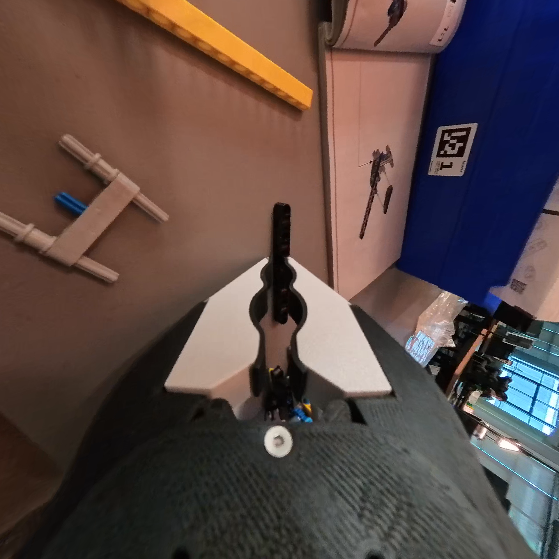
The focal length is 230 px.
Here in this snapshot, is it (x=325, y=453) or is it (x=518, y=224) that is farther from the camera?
(x=518, y=224)

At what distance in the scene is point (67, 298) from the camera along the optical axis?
3.69 inches

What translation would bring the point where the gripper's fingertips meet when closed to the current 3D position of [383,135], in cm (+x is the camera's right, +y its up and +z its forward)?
(8.0, 9.7, 2.9)

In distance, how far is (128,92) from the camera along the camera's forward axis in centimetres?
8.4

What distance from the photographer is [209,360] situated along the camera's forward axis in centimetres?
7.2

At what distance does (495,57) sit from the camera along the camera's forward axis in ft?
0.555

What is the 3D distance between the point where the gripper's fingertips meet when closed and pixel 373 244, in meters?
0.125

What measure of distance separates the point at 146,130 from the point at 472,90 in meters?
0.242

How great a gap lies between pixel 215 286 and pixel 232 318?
5.3 cm

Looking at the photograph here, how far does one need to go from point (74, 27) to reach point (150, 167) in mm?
41

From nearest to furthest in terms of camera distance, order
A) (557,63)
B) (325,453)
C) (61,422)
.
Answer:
(325,453)
(61,422)
(557,63)

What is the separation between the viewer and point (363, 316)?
0.089 m

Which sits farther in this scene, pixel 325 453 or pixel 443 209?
pixel 443 209

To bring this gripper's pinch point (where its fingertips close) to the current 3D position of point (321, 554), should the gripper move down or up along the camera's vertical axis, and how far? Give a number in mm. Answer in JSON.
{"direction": "down", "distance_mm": 58}

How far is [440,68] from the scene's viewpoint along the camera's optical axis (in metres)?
0.197

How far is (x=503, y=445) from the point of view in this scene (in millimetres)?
4475

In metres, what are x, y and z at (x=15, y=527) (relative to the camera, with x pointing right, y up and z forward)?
(-0.126, -0.118, 0.112)

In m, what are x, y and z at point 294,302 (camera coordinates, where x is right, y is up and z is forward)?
(0.007, -0.010, 0.105)

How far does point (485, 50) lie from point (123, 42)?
24.1cm

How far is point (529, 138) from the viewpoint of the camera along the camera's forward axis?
6.63 inches

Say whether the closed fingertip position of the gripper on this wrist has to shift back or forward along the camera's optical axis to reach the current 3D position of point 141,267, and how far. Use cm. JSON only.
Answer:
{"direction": "back", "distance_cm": 4.6}

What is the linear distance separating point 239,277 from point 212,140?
0.064 metres

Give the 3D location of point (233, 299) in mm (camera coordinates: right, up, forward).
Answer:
(-19, -8, 97)

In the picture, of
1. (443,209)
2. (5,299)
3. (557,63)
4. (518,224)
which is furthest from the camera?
(443,209)

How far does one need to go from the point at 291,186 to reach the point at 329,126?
43 millimetres

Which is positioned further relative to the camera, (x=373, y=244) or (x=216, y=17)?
(x=373, y=244)

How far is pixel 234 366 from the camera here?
7.0cm
